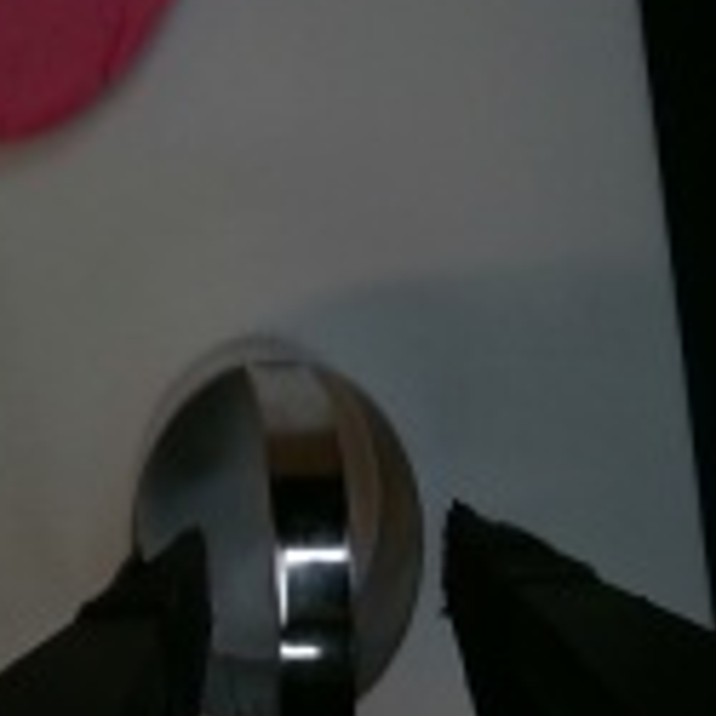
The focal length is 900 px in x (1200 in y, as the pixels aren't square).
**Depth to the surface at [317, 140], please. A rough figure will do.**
Close to 0.20 m.

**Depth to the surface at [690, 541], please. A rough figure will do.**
Close to 0.23 m.

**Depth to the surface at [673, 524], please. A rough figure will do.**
Close to 0.23 m.

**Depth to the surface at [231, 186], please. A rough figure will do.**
Close to 0.19 m.

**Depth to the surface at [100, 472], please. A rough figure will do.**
Close to 0.19 m.

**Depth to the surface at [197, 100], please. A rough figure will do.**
Close to 0.19 m.

